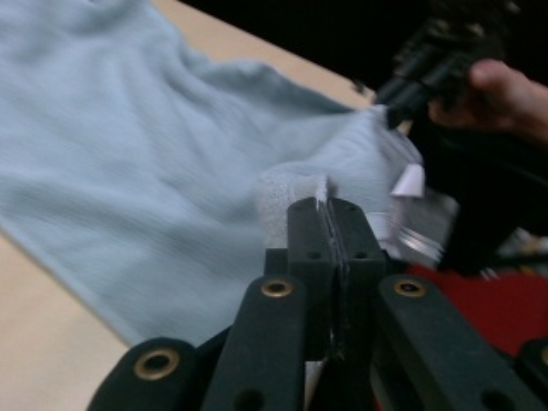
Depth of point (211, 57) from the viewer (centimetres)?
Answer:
51.3 centimetres.
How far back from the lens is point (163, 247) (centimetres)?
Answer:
25.6 centimetres.
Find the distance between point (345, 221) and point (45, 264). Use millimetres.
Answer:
198 millimetres.
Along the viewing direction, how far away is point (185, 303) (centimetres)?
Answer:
23.2 centimetres.
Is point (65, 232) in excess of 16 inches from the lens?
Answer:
No.
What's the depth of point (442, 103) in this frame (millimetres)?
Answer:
321 millimetres.
